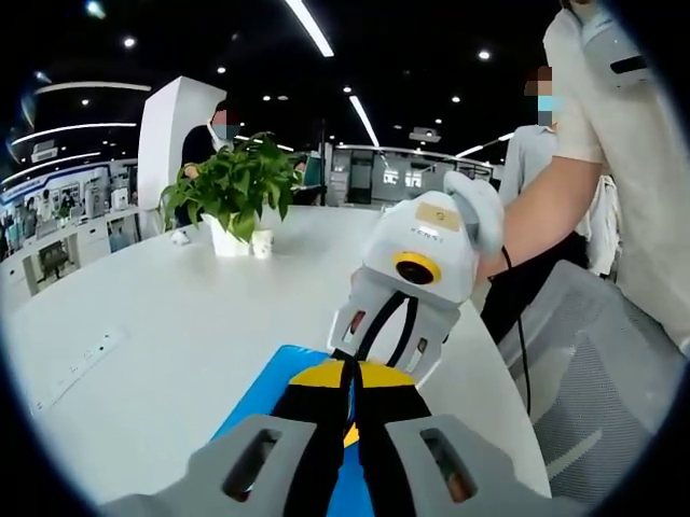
Of the pair the surface at 344,262 and the surface at 316,387, the one farther out is the surface at 344,262.
The camera is separated from the surface at 234,228 by 0.491 m.
Of the surface at 234,136 and the surface at 278,229, the one sitting further away is the surface at 234,136.
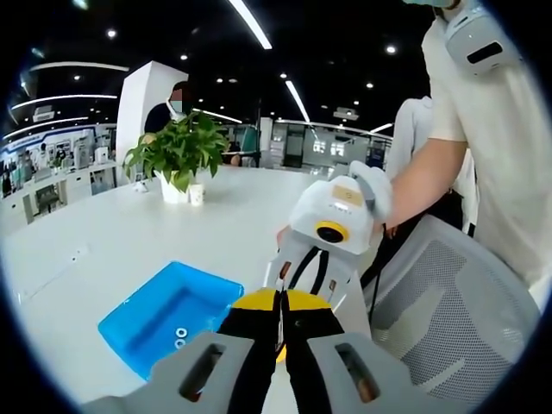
Of the pair the surface at 322,146 and the surface at 128,274, the one farther out is the surface at 322,146.
The camera is separated from the surface at 129,152 by 0.466 m.
Of the surface at 128,211 and the surface at 343,109, the one sitting further away is the surface at 343,109.
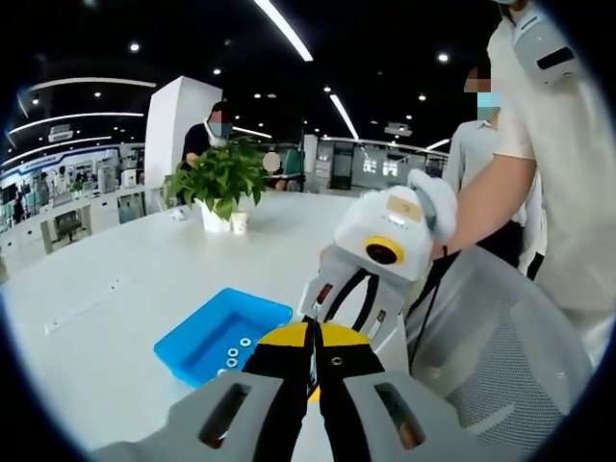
Of the pair the surface at 184,130 and the surface at 241,178, the one farther out is the surface at 184,130.
The camera is separated from the surface at 362,273 by 0.168 m.
Of the surface at 414,275 and the surface at 277,227, the one sitting further away is the surface at 277,227.
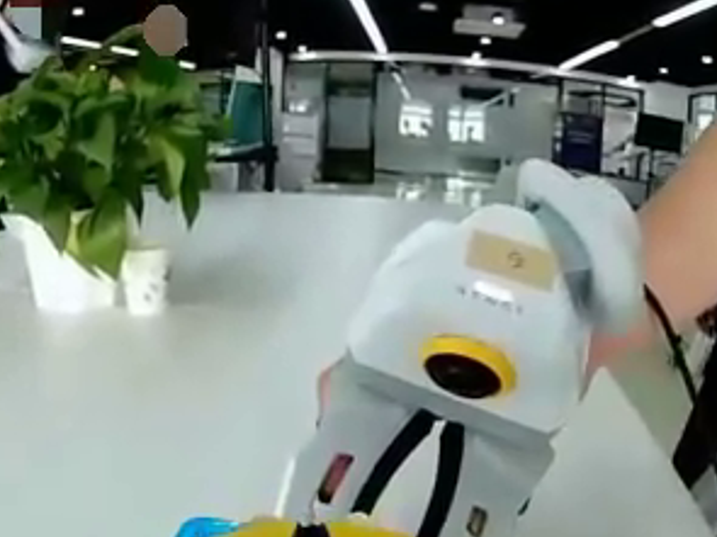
Of the pair the surface at 540,91 and the surface at 689,518, the one farther out is the surface at 540,91.
The camera is separated from the surface at 178,334 by 0.513 m.
Of the surface at 331,229 and the surface at 664,234, the one sitting further away is the surface at 331,229.
